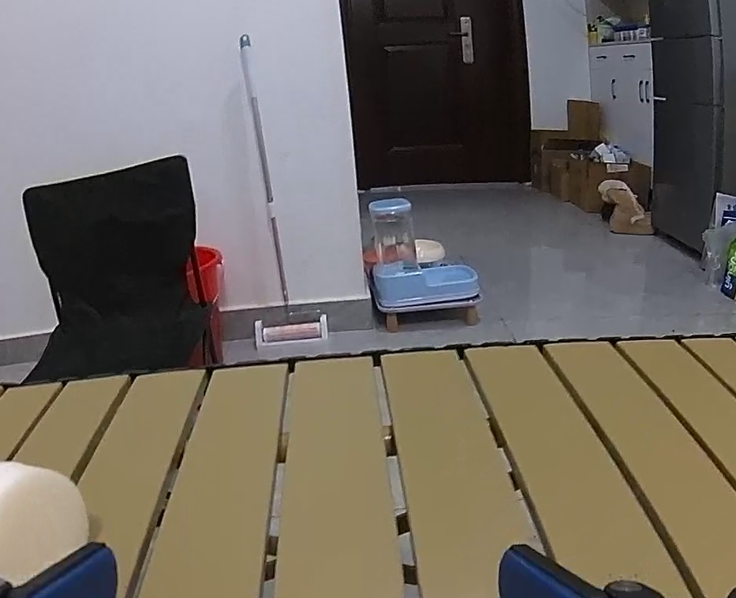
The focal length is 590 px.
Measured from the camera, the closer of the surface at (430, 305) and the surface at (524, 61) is the surface at (430, 305).
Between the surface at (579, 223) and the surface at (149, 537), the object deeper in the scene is the surface at (579, 223).
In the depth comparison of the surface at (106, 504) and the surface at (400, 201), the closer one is the surface at (106, 504).
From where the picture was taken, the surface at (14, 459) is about 1.0 feet away.
